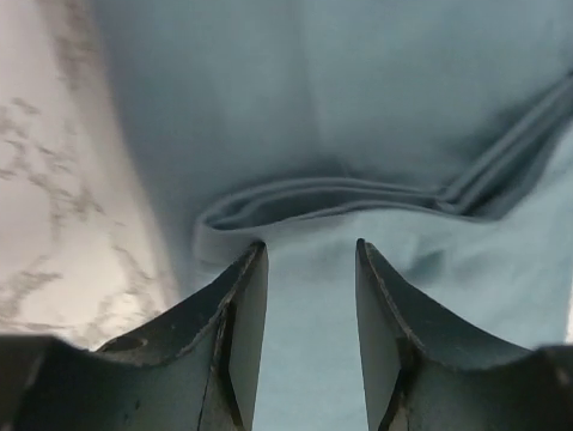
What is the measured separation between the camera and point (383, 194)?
197 millimetres

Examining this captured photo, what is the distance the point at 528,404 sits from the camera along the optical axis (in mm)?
36

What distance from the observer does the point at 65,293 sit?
0.16 m

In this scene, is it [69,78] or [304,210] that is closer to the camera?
[69,78]

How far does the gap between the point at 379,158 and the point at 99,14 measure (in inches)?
4.73

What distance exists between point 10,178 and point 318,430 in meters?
0.18

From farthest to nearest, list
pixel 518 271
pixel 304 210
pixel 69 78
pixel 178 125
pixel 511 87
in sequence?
pixel 518 271 > pixel 511 87 > pixel 304 210 > pixel 178 125 > pixel 69 78

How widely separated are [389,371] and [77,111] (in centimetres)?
11.6

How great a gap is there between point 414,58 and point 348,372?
148mm

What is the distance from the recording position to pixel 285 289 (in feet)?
0.62

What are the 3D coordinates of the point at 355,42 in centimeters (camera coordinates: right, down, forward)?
(2.7, -6.7, 17.7)

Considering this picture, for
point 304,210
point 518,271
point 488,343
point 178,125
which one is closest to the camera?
point 488,343

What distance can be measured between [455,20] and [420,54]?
24mm

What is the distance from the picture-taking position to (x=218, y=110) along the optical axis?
162 mm

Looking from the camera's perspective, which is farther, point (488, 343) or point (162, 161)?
point (162, 161)

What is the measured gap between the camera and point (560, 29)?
22.4 cm

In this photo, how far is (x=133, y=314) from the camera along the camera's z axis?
178 mm

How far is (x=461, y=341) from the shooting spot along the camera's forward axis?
7.4 cm

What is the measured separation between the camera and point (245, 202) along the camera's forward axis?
0.17 metres

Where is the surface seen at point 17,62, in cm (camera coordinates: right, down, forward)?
(-7.3, -4.2, 13.0)

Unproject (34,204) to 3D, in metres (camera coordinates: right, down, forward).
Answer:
(-0.077, -0.004, 0.146)

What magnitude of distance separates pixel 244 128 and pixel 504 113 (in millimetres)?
136

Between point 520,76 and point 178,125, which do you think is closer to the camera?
point 178,125
